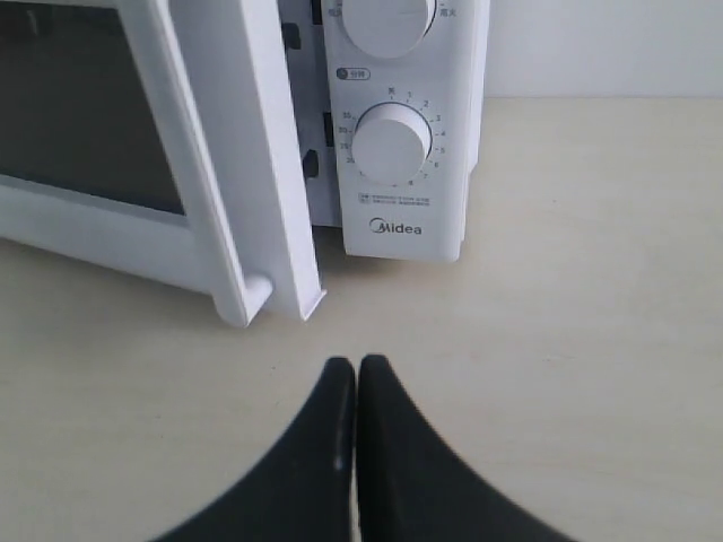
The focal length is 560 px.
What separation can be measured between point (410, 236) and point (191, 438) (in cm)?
18.3

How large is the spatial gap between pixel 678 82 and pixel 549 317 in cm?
39.1

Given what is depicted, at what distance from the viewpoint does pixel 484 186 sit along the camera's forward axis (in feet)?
1.643

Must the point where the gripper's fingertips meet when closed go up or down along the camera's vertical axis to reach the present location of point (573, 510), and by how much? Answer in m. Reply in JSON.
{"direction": "down", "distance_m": 0.092}

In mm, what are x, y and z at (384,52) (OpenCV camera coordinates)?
(13, -101, 289)

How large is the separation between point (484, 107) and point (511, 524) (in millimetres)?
621

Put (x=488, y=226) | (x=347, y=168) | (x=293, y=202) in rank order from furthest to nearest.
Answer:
(x=488, y=226)
(x=347, y=168)
(x=293, y=202)

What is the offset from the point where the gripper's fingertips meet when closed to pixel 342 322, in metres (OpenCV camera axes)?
(-0.011, 0.019, 0.255)

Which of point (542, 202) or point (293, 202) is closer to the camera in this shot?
point (293, 202)

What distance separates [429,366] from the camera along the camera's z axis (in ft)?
1.115

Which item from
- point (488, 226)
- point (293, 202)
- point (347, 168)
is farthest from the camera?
point (488, 226)

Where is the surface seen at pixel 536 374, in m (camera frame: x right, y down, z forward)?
(0.104, 0.075, 0.329)

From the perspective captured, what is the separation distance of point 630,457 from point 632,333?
90 millimetres

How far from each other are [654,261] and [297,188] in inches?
10.57

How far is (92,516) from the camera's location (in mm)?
280

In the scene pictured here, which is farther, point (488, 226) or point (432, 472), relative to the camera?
point (488, 226)

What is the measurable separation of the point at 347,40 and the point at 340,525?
27.8 centimetres

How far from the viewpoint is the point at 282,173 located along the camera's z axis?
28.1 centimetres

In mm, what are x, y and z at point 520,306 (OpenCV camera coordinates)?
(108, 40, 376)

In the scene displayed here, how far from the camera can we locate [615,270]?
0.397m

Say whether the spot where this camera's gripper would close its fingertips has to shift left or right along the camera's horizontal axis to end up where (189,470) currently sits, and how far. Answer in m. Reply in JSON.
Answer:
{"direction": "left", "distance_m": 0.089}

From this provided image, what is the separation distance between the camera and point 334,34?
0.985 ft

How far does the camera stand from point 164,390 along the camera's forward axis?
34.1 cm

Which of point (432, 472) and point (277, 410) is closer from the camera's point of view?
point (432, 472)

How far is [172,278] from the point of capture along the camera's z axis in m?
0.342

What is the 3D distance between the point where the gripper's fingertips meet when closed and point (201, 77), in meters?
0.182

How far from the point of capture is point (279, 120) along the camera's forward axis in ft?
0.886
